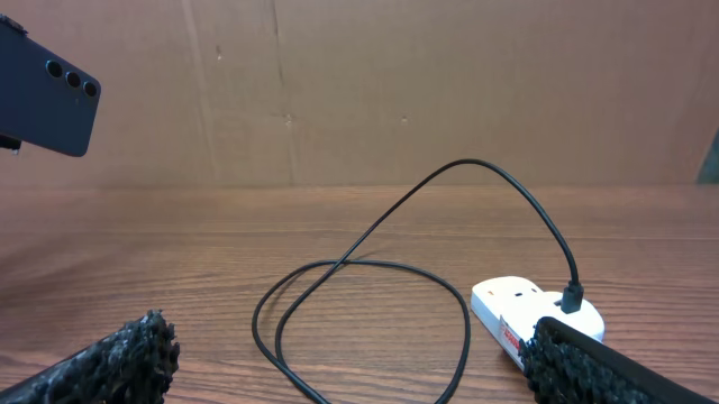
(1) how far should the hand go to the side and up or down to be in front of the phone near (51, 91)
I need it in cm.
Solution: Left 24.9 cm, up 3.0 cm
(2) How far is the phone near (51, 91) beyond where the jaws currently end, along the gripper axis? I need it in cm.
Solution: 23.0 cm
